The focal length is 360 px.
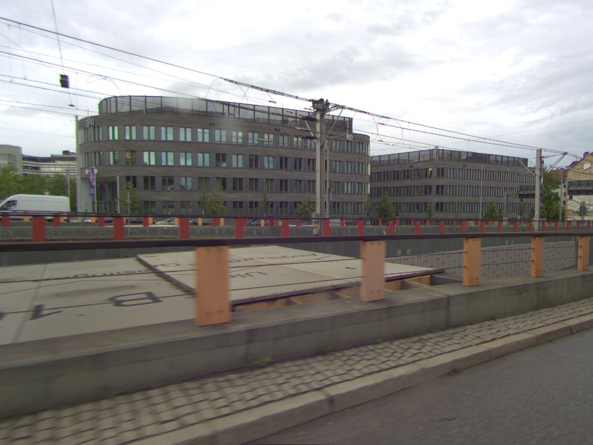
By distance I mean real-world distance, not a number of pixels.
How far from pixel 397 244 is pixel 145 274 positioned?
13262 mm

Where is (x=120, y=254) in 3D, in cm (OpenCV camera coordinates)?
(-487, 84, 1000)

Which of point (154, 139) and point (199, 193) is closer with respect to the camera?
point (199, 193)

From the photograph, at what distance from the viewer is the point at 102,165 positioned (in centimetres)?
5518

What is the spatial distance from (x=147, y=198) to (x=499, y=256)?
2032 inches

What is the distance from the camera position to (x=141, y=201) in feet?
181

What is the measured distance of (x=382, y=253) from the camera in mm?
4391

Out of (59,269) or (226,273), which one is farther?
(59,269)

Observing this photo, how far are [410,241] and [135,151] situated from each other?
48375mm

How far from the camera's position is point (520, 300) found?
5.87 metres

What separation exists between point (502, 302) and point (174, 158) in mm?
55841

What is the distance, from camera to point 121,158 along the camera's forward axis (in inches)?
2159

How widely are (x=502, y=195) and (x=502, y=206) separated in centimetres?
210

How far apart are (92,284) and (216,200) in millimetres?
48741

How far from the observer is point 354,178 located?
69710 millimetres

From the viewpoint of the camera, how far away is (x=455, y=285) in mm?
5134

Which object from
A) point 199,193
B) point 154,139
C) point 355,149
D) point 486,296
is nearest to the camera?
point 486,296

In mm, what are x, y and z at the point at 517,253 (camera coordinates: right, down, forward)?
(14685, 1992, 24399)

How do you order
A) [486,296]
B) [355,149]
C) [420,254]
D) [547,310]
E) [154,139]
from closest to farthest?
[486,296], [547,310], [420,254], [154,139], [355,149]

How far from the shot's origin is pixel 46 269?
7.66 metres

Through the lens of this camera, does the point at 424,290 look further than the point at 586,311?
No

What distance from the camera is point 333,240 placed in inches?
613

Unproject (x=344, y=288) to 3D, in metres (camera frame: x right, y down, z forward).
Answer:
(0.76, 1.00, 5.78)
